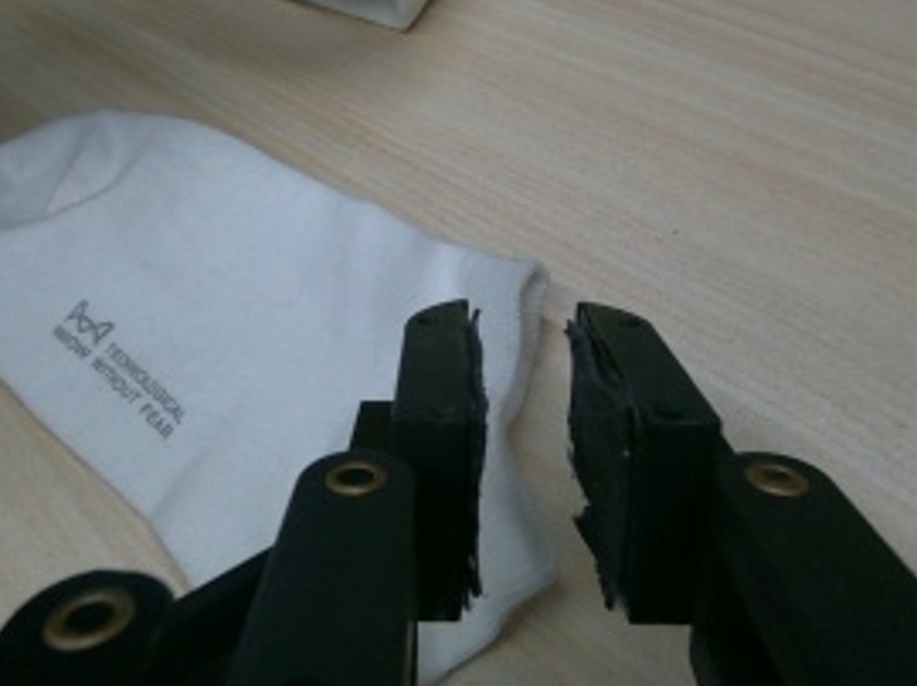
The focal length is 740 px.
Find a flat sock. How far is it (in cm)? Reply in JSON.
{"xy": [198, 368], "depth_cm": 16.0}
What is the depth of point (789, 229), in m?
0.149
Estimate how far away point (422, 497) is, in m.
0.075
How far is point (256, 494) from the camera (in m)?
0.142
